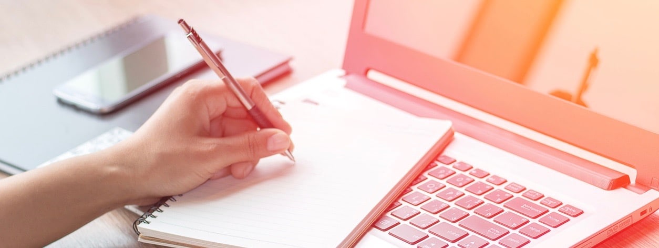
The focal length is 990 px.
The vector from point <213, 4> to the smartphone at <132, 73> has a length of 9.5 inches.
Of the smartphone and the pen, the more distant from the viewpoint is the smartphone.
From the keyboard key at <484, 227> to the laptop hinge at <495, 135> it is 4.9 inches.
The distance between the lens and the laptop hinge is 30.0 inches.
The keyboard key at <484, 227> is at a depth of 25.9 inches.
From the pen at <228, 80> to point <99, 210> it is 5.1 inches.
